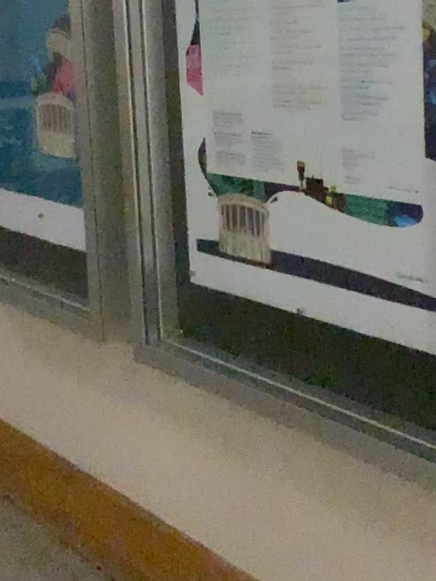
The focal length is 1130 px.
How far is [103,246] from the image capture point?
272 cm

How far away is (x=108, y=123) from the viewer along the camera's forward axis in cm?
264

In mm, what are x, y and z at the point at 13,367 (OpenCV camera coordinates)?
(-652, 241, 3658)

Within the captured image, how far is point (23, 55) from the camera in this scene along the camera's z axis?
3.10 metres

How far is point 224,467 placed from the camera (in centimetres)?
275

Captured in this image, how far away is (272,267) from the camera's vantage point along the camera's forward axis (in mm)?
2314

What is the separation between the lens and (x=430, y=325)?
1977mm

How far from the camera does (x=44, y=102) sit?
9.33 feet

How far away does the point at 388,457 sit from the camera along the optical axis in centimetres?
200

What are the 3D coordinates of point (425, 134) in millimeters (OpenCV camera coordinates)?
(354, -264, 1902)

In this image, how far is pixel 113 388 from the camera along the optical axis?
315 centimetres

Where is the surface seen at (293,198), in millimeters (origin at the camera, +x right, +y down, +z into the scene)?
(150, -183, 2235)
